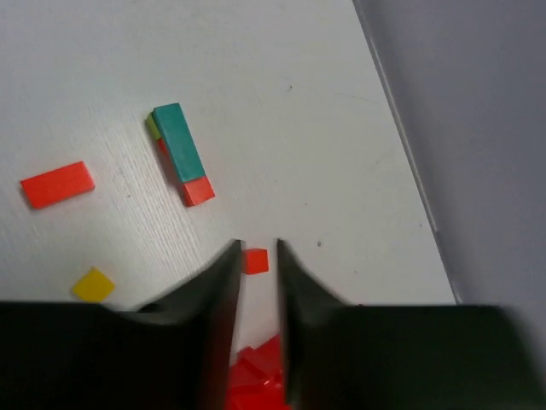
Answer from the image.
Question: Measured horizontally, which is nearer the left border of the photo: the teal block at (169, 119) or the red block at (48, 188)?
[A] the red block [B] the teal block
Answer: A

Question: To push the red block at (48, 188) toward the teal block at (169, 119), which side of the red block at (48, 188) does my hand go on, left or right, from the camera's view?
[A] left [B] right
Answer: A

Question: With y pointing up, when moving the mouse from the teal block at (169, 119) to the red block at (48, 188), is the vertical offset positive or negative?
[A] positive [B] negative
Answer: B

